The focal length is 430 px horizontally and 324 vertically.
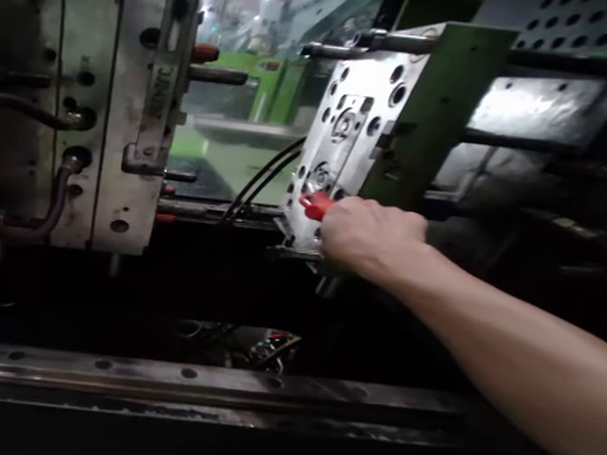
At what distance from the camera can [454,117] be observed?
50.5 centimetres

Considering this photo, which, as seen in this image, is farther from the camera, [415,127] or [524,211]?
[524,211]

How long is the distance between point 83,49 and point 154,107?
0.094 m

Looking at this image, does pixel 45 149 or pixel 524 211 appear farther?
pixel 524 211

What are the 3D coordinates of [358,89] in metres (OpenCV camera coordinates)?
(0.054, -0.217, 0.580)

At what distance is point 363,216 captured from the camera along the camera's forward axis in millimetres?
424

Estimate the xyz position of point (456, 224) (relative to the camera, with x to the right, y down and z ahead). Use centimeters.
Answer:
(18.9, -0.4, 70.7)

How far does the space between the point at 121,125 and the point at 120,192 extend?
0.095 m

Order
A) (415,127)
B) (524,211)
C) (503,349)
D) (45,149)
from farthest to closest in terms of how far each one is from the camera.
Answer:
1. (524,211)
2. (415,127)
3. (45,149)
4. (503,349)

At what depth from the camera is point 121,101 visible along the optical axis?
1.292 ft

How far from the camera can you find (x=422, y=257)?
38.7cm

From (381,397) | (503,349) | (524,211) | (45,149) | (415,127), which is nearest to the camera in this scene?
(503,349)

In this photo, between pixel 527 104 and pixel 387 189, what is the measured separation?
8.97 inches

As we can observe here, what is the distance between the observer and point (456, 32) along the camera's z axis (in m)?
0.456

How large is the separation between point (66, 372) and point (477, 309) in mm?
321

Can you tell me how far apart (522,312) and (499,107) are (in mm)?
440

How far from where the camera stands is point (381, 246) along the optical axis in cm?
39.1

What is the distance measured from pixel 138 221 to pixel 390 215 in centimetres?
25.4

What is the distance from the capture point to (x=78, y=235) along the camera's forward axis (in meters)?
0.454

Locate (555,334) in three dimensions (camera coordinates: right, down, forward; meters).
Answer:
(0.137, 0.085, 0.324)

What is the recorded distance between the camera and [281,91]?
9.458 feet

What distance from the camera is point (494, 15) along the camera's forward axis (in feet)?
2.872
